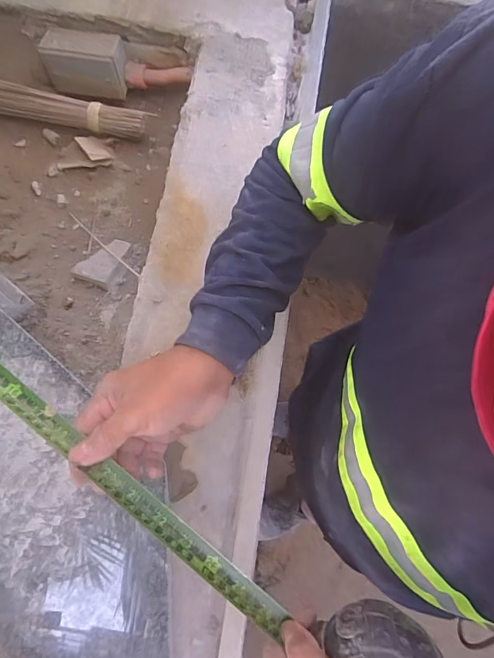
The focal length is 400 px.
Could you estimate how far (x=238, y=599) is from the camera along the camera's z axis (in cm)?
28.8

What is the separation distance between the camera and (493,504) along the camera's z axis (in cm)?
22.5

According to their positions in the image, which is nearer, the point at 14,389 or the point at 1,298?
the point at 14,389

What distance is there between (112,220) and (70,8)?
33.0 cm

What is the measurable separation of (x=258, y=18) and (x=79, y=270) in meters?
0.466

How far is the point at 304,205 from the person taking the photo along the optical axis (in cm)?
35.7

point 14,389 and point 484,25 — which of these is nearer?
point 484,25

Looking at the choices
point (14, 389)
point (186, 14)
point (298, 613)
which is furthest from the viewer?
point (298, 613)

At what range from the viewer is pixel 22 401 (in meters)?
0.312

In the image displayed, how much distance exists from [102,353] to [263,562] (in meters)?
1.143

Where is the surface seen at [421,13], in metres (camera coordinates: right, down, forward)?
(0.272, -0.493, 0.625)

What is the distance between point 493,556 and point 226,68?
0.647 m

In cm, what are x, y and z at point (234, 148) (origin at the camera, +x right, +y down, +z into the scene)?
(-1.7, -24.8, 54.8)

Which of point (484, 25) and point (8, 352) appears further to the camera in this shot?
point (8, 352)

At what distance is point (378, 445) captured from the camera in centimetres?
29.6

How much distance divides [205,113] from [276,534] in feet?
3.962

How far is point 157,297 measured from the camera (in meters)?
0.477

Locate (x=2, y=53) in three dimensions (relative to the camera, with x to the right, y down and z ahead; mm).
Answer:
(-396, -447, 649)

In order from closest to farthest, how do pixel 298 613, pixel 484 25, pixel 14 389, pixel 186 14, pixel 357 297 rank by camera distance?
pixel 484 25 < pixel 14 389 < pixel 186 14 < pixel 298 613 < pixel 357 297

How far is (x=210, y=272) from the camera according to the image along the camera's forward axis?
35.8cm

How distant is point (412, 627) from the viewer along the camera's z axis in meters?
0.265

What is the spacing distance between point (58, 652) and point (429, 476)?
1.171 feet

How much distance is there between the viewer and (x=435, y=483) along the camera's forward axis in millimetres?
254
